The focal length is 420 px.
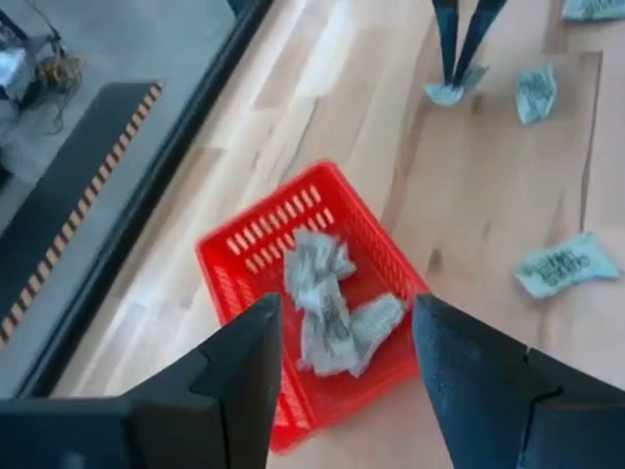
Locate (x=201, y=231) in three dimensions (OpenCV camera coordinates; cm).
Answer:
(-10.0, -0.3, 37.8)

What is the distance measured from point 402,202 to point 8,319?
1.938 meters

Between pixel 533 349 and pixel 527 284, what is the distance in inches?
7.53

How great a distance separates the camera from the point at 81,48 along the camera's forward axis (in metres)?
2.773

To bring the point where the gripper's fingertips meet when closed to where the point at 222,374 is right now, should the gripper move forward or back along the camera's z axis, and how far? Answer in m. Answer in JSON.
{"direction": "back", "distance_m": 0.045}

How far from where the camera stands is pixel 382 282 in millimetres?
288

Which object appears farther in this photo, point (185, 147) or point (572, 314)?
point (185, 147)

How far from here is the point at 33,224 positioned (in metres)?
1.980

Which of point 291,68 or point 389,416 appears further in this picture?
point 291,68

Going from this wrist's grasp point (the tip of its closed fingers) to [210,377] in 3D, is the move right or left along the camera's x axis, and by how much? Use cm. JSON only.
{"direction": "left", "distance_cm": 2.5}

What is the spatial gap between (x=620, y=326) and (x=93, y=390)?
0.367 m

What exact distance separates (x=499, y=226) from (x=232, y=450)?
261mm

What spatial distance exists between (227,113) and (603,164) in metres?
0.341

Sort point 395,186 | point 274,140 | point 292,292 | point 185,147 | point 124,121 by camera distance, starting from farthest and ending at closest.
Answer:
1. point 124,121
2. point 185,147
3. point 274,140
4. point 395,186
5. point 292,292

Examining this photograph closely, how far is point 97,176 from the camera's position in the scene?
1994mm

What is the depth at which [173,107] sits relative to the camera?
204.9cm

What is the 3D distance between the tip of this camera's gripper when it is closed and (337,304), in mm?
159

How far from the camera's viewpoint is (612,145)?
0.281 metres

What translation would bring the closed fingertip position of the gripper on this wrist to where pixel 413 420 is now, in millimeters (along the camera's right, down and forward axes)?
(49, 87, 133)

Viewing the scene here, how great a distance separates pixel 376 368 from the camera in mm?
260

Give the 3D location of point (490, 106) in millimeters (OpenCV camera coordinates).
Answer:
(140, -101, 333)

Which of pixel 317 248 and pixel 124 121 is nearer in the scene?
pixel 317 248

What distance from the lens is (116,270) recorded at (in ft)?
1.269

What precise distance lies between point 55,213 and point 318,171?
206.2cm

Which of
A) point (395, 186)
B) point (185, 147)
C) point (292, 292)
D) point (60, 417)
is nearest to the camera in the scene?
point (60, 417)

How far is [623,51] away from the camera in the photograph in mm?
314

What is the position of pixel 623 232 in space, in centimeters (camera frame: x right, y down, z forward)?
(18.6, -0.1, 25.1)
